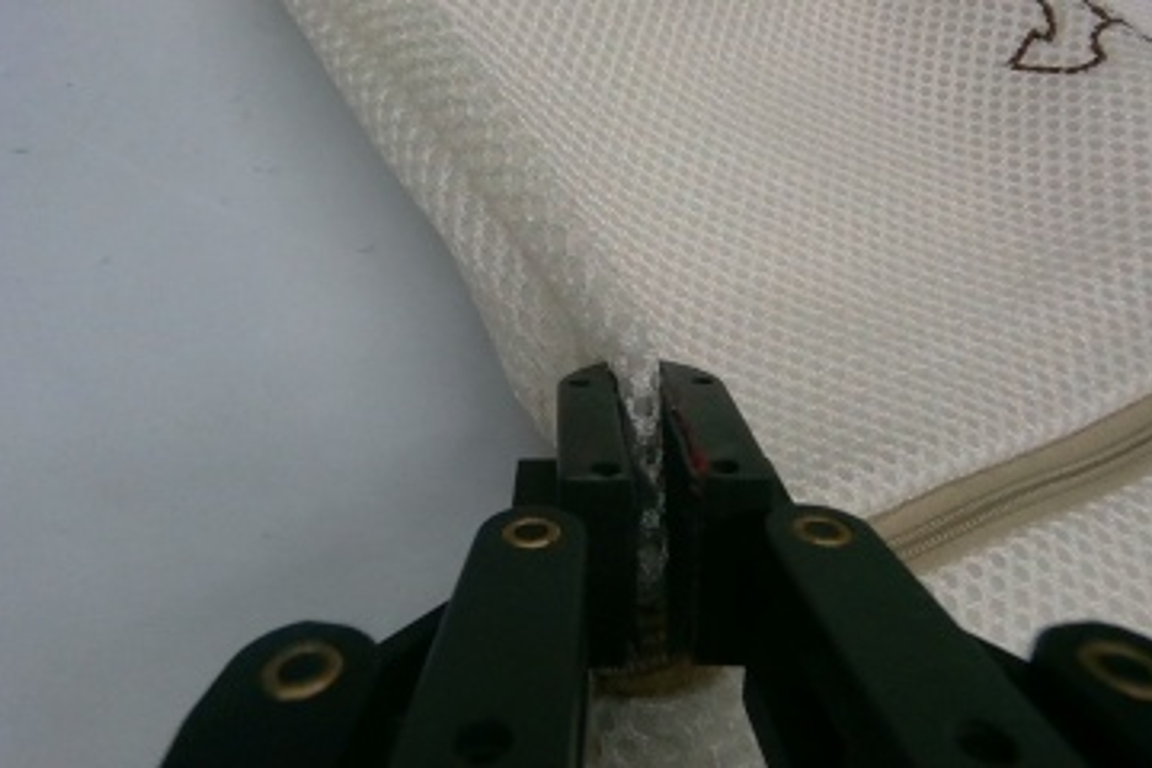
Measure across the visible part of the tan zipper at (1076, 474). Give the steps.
Actual span ~ 1.0 cm
Endpoints: (1062, 444), (1087, 496)
Span in pixels = sqrt((1087 - 1062)**2 + (496 - 444)**2) = 58 px
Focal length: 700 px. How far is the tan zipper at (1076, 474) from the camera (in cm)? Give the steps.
Depth = focal length * actual span / span in pixels = 700 * 1.0 / 58 = 12.1 cm
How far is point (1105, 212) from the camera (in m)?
0.167
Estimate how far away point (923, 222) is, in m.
0.170
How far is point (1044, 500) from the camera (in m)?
0.123
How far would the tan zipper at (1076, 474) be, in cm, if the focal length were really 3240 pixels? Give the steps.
Depth = focal length * actual span / span in pixels = 3240 * 1.0 / 58 = 55.9 cm
